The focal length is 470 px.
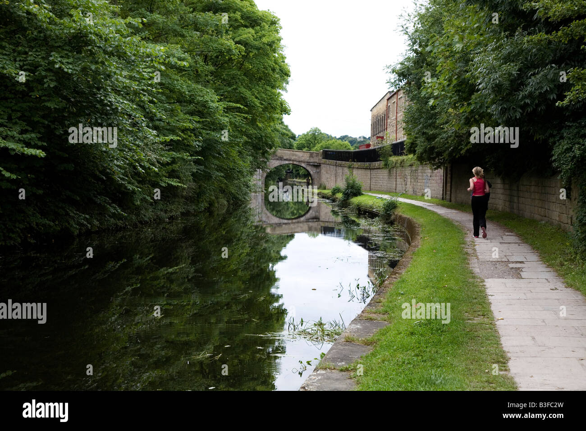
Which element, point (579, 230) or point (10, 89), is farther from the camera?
point (10, 89)

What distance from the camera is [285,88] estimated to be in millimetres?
29000

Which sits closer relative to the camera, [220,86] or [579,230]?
[579,230]

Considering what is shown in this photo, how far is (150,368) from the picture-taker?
452 centimetres

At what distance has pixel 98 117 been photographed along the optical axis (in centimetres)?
941

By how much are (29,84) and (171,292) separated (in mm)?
4706

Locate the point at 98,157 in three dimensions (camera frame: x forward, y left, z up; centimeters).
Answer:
(1052, 438, 131)

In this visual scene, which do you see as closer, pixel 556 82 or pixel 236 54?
pixel 556 82

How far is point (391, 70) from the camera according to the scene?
19.2m

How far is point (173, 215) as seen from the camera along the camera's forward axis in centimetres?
1797

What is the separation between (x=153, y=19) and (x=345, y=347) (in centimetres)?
1439

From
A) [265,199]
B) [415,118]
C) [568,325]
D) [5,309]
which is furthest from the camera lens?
[265,199]

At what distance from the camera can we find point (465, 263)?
759 centimetres

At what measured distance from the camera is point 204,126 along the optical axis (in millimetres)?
16938

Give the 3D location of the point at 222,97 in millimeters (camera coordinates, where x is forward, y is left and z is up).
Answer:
(20422, 3071, 5184)

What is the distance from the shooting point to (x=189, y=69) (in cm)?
1684

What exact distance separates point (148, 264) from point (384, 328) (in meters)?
6.17

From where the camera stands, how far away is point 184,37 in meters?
17.1

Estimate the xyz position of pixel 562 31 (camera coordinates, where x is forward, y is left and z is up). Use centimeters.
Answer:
(686, -397, 270)

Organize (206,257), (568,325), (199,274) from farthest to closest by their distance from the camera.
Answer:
(206,257) > (199,274) > (568,325)

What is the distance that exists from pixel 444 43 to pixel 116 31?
285 inches

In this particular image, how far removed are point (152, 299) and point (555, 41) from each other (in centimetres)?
739
